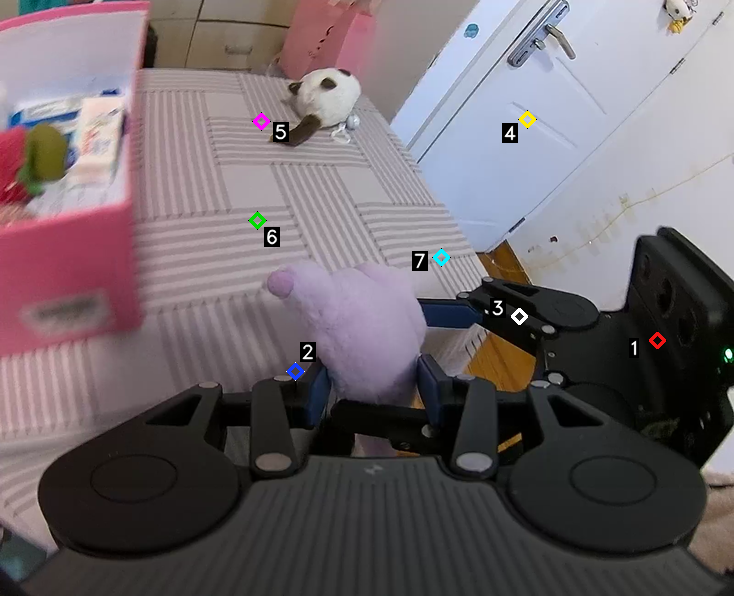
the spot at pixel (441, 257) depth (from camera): 36 centimeters
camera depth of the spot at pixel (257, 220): 26 centimeters
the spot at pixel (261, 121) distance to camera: 33 centimeters
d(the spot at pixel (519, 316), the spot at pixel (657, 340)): 8 centimeters
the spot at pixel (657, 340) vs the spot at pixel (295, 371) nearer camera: the spot at pixel (657, 340)
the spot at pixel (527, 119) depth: 82 centimeters
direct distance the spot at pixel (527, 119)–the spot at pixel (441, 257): 73 centimeters
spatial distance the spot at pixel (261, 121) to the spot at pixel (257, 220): 15 centimeters
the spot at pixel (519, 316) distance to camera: 18 centimeters
